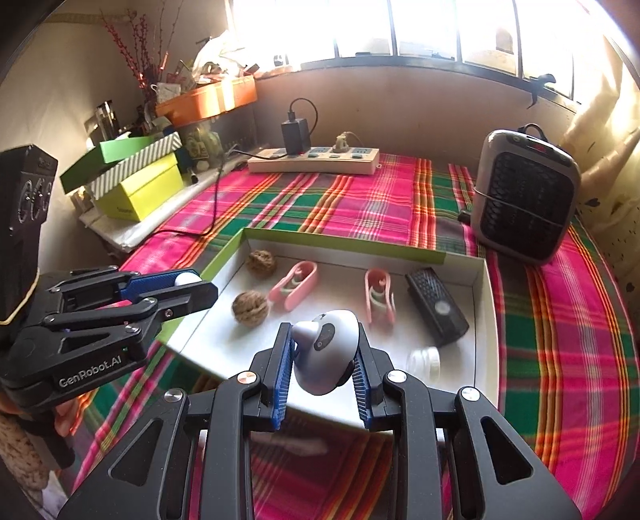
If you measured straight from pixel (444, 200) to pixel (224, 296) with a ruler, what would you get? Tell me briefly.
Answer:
Around 0.313 metres, point to point.
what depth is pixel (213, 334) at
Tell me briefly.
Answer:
Roughly 0.198 metres.
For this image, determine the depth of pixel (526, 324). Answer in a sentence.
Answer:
The camera is 0.159 metres from pixel (526, 324).
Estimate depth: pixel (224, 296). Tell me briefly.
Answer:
0.227 metres.
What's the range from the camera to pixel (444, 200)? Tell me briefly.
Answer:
About 0.312 metres from the camera.
